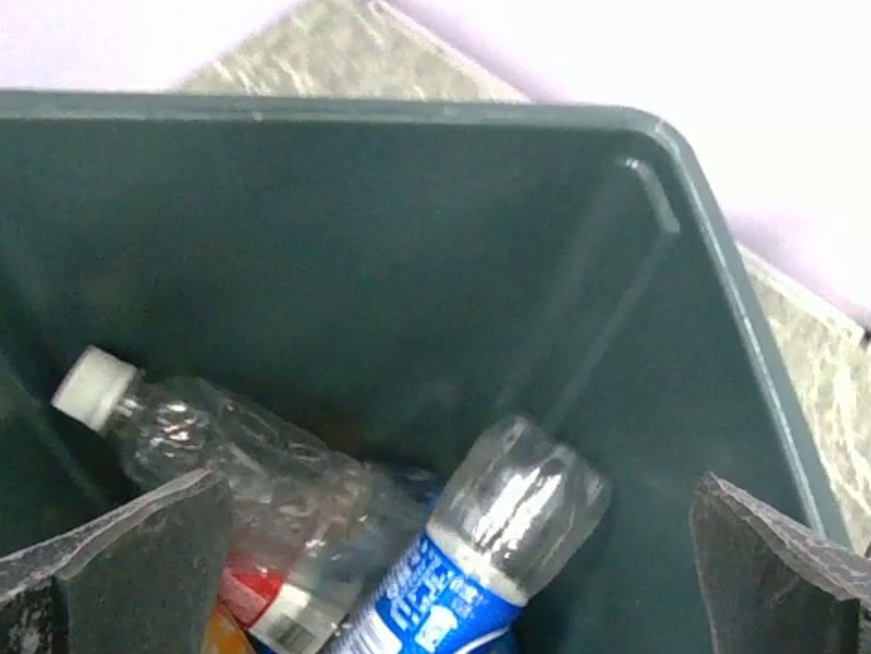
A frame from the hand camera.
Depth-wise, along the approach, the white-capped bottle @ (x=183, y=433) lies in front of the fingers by 121 millimeters.
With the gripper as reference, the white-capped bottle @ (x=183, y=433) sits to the left.
